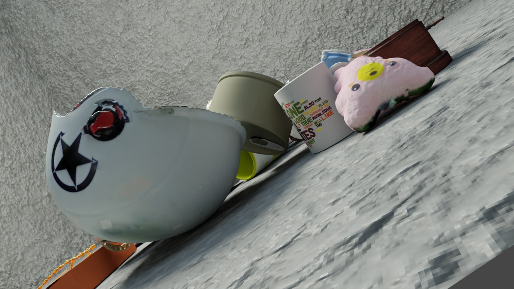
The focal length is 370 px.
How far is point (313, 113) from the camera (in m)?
0.427
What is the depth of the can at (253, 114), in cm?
53.9
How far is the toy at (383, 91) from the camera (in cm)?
40.2
